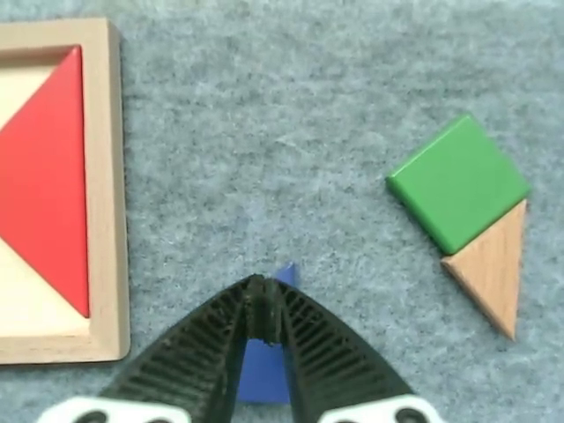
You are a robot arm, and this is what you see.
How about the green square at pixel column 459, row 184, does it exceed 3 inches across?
No.

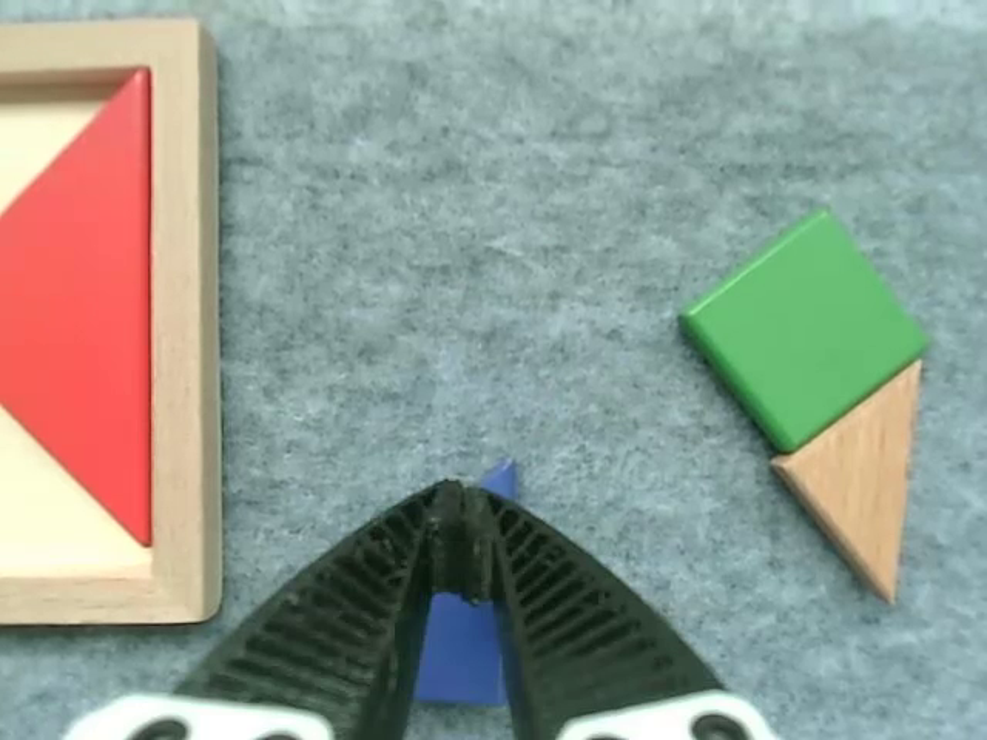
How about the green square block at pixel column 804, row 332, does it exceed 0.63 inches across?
Yes.

